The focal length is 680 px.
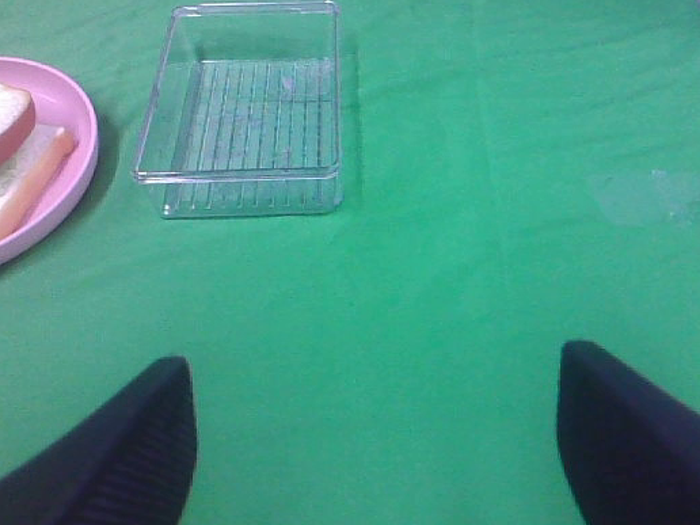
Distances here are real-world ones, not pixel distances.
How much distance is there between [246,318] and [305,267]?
5.0 centimetres

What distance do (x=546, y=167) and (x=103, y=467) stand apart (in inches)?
17.46

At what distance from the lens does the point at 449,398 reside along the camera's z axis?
0.380 metres

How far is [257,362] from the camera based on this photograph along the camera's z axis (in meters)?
0.396

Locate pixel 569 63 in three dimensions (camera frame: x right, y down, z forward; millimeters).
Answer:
(183, -166, 555)

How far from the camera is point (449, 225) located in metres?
0.453

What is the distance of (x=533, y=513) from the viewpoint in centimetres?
34.3

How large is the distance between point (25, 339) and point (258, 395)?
0.145 m

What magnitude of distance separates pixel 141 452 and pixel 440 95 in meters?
0.476

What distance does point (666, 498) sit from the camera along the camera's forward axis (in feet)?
0.278

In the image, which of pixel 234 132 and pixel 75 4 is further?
pixel 75 4

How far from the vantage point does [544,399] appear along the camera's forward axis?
0.378 metres

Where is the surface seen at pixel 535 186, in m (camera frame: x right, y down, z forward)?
(0.130, -0.053, 0.472)

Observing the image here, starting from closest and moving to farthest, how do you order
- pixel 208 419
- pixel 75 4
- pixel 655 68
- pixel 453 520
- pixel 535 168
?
pixel 453 520 < pixel 208 419 < pixel 535 168 < pixel 655 68 < pixel 75 4

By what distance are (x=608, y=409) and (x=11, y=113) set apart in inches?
17.82

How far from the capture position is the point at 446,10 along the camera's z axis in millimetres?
603

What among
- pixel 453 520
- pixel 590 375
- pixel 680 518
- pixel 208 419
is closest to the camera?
pixel 680 518

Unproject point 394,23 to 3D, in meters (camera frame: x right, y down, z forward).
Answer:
(0.039, -0.212, 0.592)

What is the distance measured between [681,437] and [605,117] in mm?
474

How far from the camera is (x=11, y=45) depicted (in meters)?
0.580

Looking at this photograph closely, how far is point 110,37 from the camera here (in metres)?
0.586

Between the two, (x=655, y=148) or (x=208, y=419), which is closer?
(x=208, y=419)

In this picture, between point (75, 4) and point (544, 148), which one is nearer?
point (544, 148)
